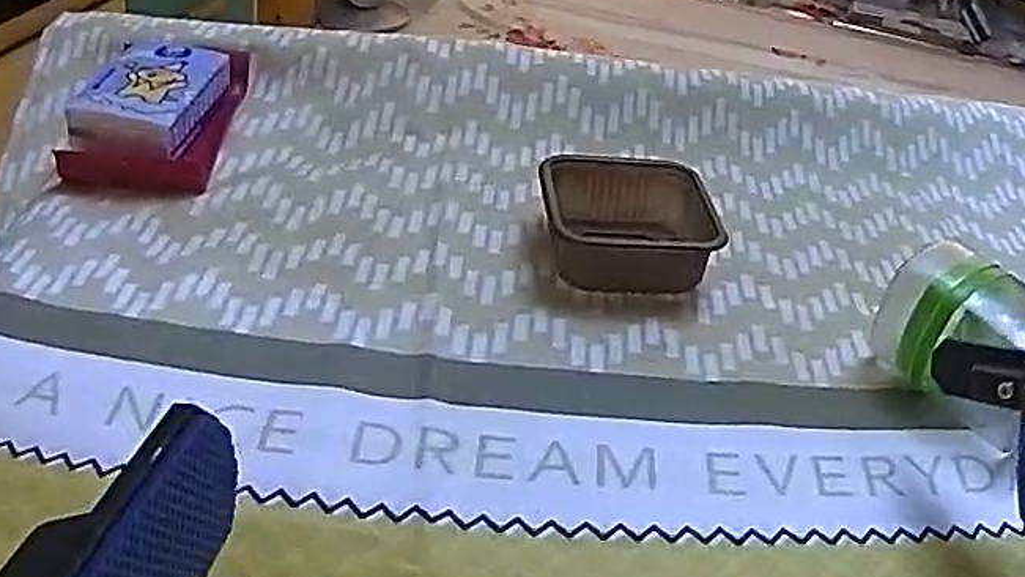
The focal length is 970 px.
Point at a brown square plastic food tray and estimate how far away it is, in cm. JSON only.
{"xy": [636, 226], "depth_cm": 37.5}
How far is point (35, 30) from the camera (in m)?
1.39
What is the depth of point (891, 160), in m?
0.51
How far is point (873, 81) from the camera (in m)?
2.23
